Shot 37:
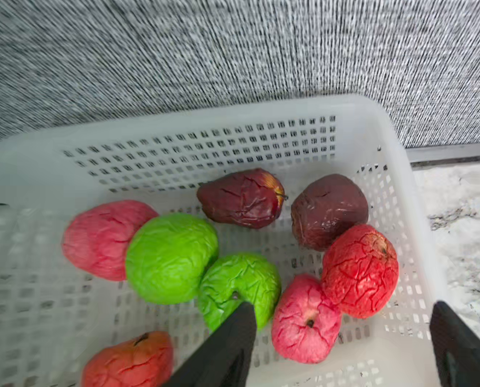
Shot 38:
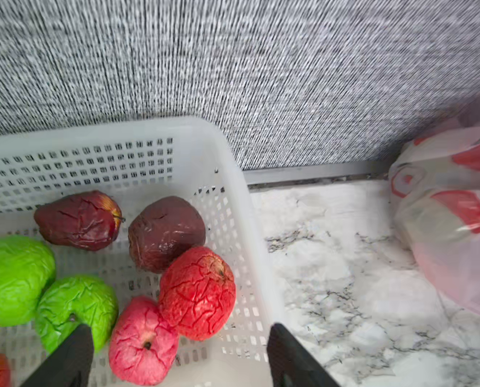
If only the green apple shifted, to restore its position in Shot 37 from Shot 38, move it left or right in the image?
right
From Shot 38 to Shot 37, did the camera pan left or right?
left
